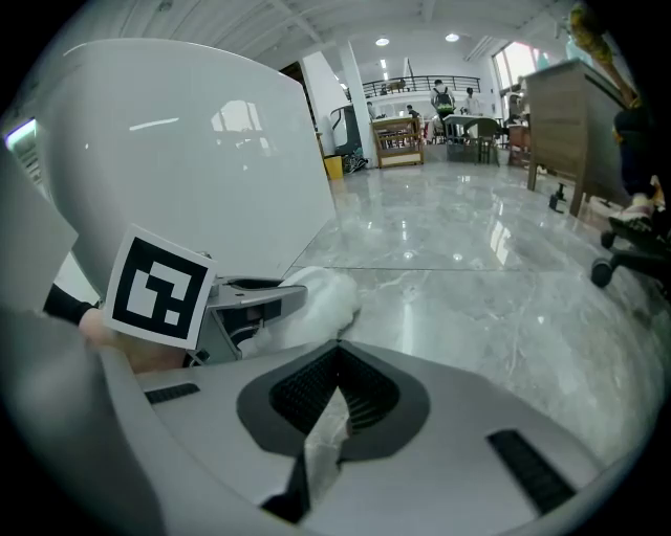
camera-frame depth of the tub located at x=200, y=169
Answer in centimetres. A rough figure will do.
19 centimetres
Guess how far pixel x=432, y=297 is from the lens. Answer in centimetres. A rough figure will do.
24 centimetres
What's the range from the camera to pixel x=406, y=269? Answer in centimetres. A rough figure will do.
31 centimetres
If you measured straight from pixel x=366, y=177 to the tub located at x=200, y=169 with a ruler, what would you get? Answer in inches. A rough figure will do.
65 inches
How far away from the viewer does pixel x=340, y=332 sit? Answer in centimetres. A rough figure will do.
23 centimetres
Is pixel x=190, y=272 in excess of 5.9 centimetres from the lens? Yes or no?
yes
